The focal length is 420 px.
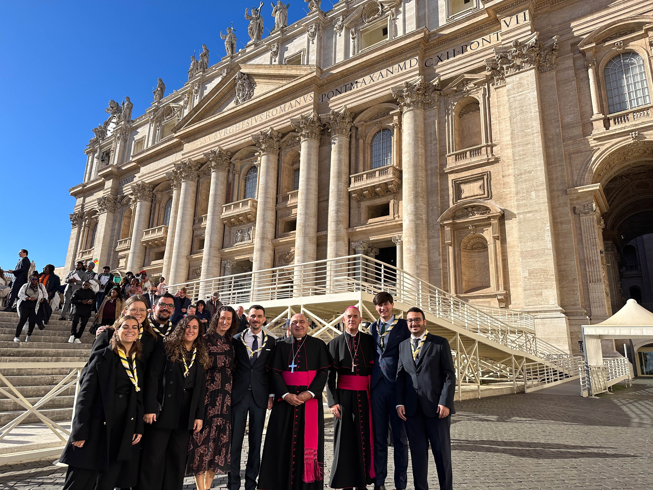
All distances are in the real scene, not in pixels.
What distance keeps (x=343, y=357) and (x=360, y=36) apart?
2634 cm

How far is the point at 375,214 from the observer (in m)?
23.7

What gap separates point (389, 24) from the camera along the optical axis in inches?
1000

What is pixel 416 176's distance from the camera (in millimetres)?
21078

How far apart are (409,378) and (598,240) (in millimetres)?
16752

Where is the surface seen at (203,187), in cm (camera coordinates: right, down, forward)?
(-908, -427, 3134)

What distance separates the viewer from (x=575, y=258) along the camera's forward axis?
17672 mm

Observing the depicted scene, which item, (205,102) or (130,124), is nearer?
(205,102)

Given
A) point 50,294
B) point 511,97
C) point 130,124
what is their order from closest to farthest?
point 50,294 < point 511,97 < point 130,124

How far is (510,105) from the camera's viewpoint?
64.3 ft

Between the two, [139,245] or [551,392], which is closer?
[551,392]

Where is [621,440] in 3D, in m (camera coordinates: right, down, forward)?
(4.71, 3.11, 6.75)

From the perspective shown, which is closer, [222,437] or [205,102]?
[222,437]

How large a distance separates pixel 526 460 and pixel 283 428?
338 cm

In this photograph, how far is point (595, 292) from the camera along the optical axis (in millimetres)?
17234

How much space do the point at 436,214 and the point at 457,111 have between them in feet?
18.4

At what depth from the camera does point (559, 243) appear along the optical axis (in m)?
18.0

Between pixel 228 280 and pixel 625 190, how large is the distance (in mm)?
24425

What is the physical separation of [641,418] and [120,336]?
1002 centimetres

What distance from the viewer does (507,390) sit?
1302 centimetres

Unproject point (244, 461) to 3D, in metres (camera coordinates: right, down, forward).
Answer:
(-1.12, 2.97, 5.81)

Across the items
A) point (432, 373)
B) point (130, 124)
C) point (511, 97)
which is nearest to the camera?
point (432, 373)

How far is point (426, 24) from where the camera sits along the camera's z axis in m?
24.1
